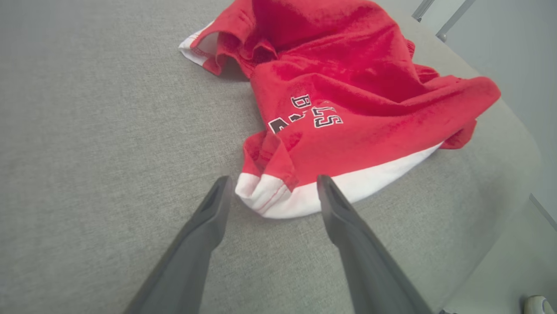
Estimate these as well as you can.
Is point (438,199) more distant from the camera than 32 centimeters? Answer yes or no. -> No
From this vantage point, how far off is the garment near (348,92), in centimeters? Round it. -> 19 centimeters
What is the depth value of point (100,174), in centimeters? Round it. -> 13 centimeters
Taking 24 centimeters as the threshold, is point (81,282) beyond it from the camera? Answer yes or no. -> No
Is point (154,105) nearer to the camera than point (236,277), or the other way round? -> Point (236,277)
